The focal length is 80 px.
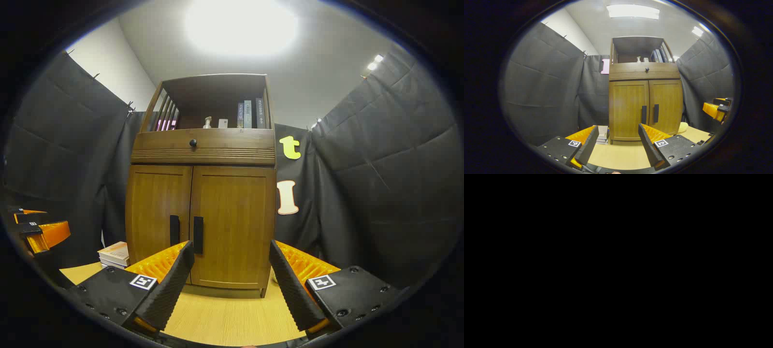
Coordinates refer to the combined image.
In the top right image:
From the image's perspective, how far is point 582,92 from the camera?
46.72 inches

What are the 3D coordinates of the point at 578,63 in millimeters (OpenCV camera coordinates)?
(-764, -559, 1317)

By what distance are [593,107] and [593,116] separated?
0.549 feet

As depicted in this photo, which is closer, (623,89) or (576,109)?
(623,89)

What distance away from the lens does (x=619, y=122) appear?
19.29 inches

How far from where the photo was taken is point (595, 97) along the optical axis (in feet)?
3.929

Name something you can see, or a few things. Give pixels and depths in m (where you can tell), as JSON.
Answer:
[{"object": "round knob", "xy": [647, 69], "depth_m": 0.501}, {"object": "light wooden table", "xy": [621, 155]}, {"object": "wooden shoe cabinet", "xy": [645, 106], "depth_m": 0.465}, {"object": "small bottle", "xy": [638, 58]}]

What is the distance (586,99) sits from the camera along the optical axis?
3.824 feet

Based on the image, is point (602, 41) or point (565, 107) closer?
point (565, 107)

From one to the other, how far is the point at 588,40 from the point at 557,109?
229.5 centimetres

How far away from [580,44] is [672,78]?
82.33 inches

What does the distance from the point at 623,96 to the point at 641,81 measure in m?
0.170

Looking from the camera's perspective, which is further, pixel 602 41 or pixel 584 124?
pixel 602 41

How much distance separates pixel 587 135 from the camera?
0.328 ft

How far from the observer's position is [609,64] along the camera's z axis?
0.578 meters

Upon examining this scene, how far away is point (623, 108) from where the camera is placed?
50.0cm

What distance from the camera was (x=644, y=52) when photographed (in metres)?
0.925

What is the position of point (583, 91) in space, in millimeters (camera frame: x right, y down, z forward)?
(-568, 58, 1196)
